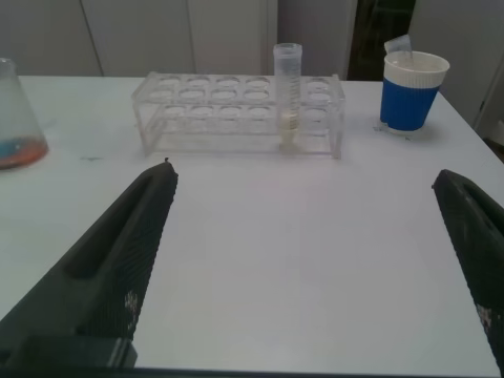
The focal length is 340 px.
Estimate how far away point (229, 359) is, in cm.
22.9
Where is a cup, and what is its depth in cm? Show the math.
Pixel: (416, 69)
Edge pixels: (411, 132), (417, 51)
Span in the image = sqrt((417 - 411)**2 + (132 - 51)**2) = 81 px
True span ~ 10.3 cm
Depth = focal length * true span / span in the image = 340 * 10.3 / 81 = 43.2 cm
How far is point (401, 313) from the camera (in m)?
0.256
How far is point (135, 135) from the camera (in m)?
0.451
